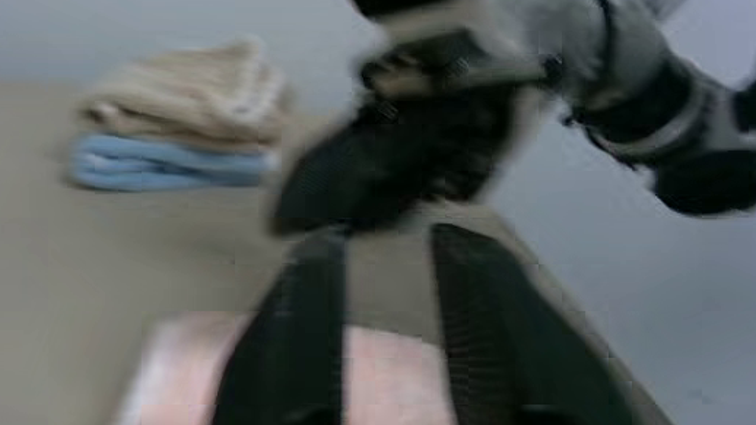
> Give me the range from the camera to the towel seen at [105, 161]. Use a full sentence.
The estimated depth of the towel seen at [105, 161] from the camera is 404 mm.
